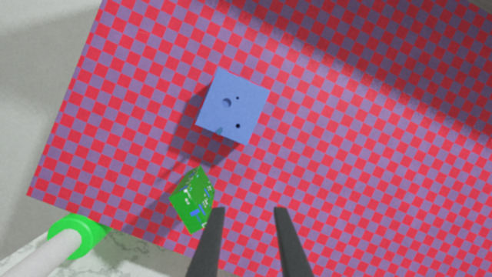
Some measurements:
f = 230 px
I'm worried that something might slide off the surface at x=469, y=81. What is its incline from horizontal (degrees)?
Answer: 0
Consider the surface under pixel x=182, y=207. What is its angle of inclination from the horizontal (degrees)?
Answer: 0
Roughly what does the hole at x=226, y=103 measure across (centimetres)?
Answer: 1.7
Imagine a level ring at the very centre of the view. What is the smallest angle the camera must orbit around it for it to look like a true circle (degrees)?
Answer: 7
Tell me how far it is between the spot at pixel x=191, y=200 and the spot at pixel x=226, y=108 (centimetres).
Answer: 16.4
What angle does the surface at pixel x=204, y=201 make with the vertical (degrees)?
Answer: 0
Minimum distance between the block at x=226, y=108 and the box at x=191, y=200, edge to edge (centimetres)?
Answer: 8.2
